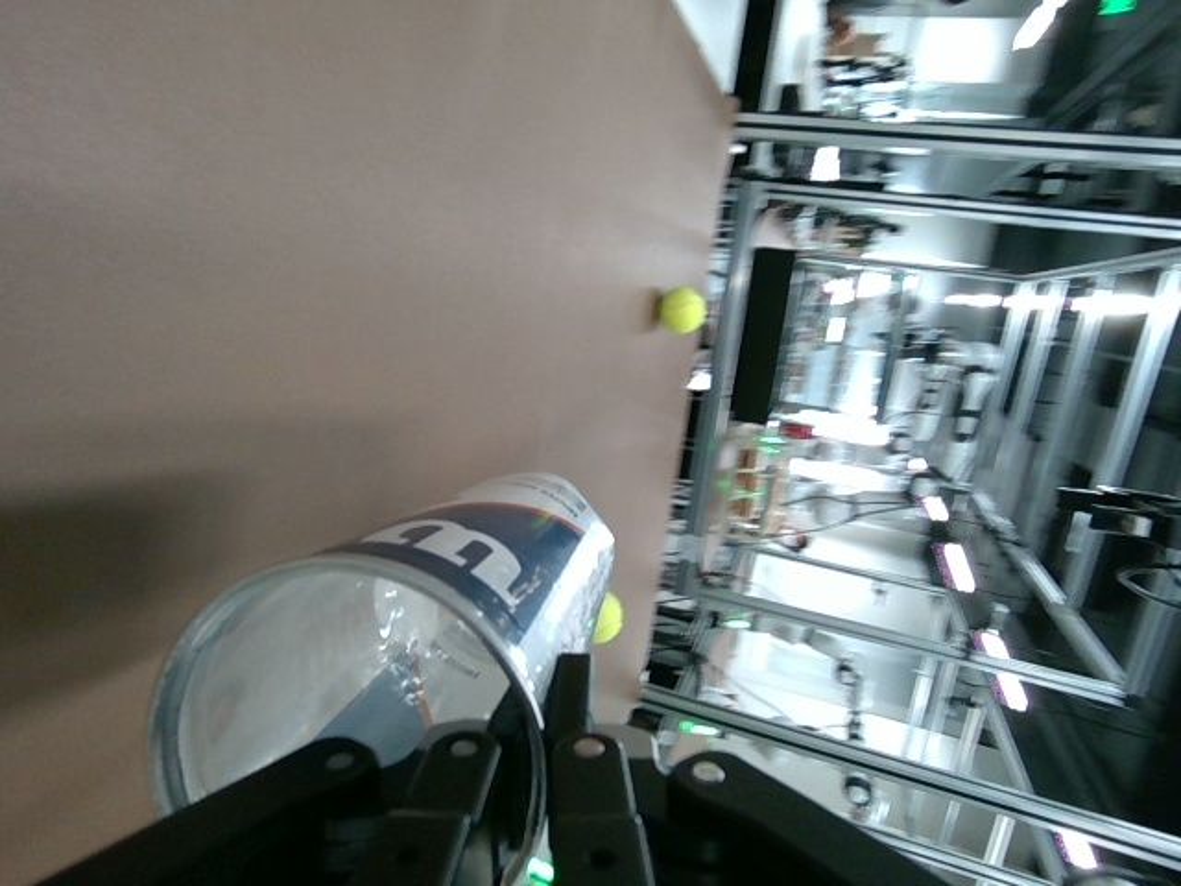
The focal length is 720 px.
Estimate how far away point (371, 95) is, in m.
0.37
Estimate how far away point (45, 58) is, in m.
0.22
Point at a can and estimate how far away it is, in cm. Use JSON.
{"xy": [399, 632], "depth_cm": 21.3}
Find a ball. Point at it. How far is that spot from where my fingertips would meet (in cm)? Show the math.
Where the fingertips would meet: at (551, 721), depth ≈ 16.4 cm
Ball: at (683, 305), depth ≈ 102.6 cm
Forward = object depth − fingertip depth = 102.6 − 16.4 = 86.2 cm
Right of the fingertips ≈ 13.5 cm
Down from the fingertips ≈ -27.1 cm
Distance = √(forward² + right² + down²) = √(86.2² + 13.5² + (-27.1)²) = 91.4 cm
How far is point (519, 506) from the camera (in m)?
0.21
